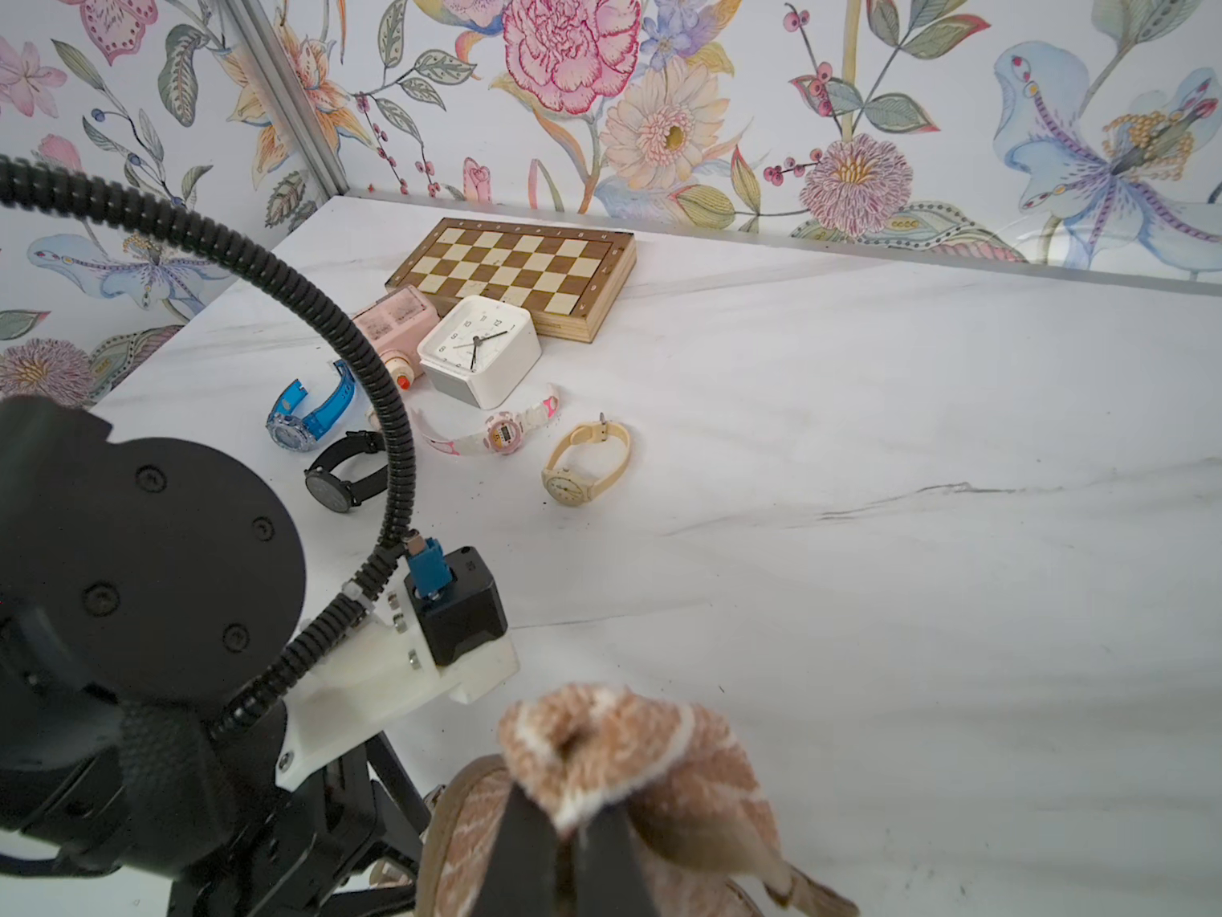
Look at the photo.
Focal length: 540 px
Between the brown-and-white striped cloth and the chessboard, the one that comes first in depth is the brown-and-white striped cloth.
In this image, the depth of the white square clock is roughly 47.9 cm.
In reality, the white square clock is 9.4 cm wide.
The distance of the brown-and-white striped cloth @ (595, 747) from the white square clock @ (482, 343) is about 43.0 cm.
